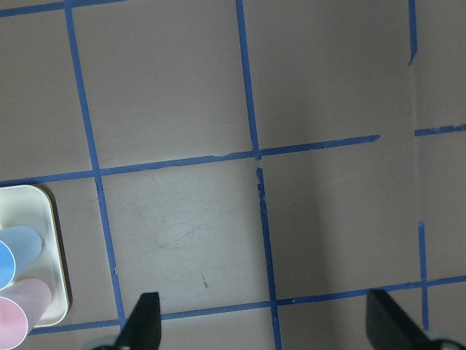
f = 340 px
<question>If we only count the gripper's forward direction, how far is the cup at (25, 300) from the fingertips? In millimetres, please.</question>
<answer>288</answer>
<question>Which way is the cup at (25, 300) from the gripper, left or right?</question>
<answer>left</answer>
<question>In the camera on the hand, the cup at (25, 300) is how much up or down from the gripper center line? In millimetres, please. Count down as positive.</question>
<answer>148</answer>
